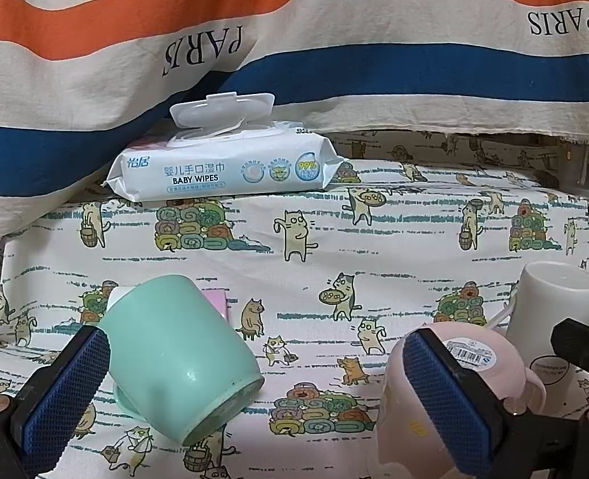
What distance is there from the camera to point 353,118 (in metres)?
0.404

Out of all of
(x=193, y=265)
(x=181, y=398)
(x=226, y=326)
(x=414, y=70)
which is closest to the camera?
(x=181, y=398)

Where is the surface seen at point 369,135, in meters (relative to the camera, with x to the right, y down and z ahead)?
(0.108, -0.144, 0.470)

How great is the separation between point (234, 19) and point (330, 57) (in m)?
0.113

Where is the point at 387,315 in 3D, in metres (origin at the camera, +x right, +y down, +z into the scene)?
(0.104, 0.083, 0.370)

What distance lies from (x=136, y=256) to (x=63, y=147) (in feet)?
0.425

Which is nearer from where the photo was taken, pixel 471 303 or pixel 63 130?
pixel 63 130

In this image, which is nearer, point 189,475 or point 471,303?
point 189,475

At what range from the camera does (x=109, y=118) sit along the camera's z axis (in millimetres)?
255

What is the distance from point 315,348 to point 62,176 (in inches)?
11.60

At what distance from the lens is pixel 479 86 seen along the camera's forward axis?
0.362 meters

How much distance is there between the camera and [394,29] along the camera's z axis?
0.348 metres

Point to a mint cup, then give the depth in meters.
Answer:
(178, 357), 0.189 meters

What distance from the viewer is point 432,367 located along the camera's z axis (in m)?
0.090

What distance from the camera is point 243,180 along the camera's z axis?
30.8cm

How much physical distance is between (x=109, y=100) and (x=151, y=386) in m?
0.231

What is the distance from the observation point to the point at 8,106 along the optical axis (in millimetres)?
208

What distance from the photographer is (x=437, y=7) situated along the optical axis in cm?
32.9
